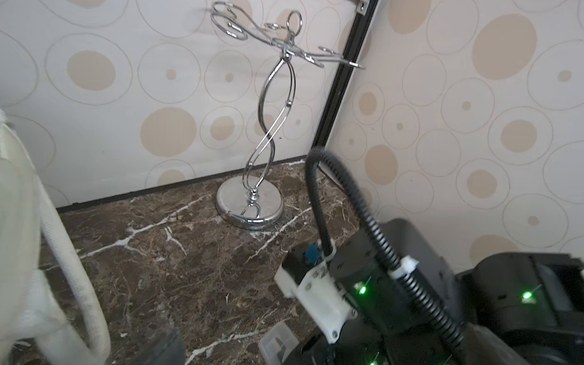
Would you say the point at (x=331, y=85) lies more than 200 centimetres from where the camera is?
no
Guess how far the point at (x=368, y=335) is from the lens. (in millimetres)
237 millimetres
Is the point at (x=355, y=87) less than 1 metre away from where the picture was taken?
yes
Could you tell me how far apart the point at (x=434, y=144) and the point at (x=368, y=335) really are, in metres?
0.504 metres
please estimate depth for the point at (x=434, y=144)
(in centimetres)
61.4 centimetres
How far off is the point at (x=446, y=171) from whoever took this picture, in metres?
0.604 metres
